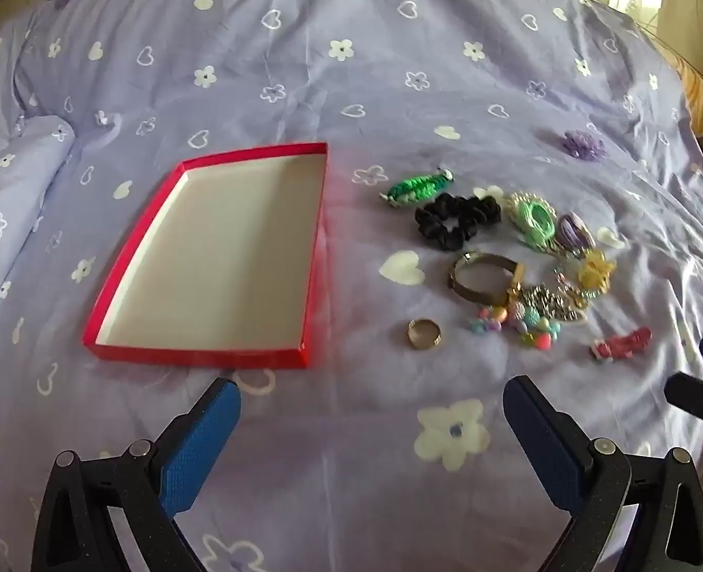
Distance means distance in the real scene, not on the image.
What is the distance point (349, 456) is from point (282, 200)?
0.907 feet

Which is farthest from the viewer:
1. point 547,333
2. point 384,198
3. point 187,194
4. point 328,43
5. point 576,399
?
point 328,43

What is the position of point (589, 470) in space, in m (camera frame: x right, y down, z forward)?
(0.058, 0.046, 0.052)

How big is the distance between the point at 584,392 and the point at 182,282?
339 millimetres

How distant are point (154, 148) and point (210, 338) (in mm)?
387

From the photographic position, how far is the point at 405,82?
46.0 cm

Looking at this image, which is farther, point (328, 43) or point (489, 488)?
point (328, 43)

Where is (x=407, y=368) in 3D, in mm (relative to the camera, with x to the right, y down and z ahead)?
(36, 53, 198)

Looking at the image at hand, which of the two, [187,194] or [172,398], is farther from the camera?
[187,194]

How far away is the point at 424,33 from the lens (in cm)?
42.9

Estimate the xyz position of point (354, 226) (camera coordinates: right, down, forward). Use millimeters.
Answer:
(2, -56, 303)

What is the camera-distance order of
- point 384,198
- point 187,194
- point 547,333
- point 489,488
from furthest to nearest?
point 187,194
point 384,198
point 547,333
point 489,488

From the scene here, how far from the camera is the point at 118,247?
30.9 cm

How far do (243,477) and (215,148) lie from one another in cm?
42.9

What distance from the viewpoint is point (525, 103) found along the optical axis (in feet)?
1.500

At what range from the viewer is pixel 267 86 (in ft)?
1.478

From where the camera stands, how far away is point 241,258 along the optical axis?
29.0 centimetres

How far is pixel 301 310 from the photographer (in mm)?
248

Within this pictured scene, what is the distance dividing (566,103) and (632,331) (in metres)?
0.524

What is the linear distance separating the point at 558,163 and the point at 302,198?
0.357 m

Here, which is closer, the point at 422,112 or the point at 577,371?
the point at 577,371

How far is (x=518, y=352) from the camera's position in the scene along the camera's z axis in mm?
193

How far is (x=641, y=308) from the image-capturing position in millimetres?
198
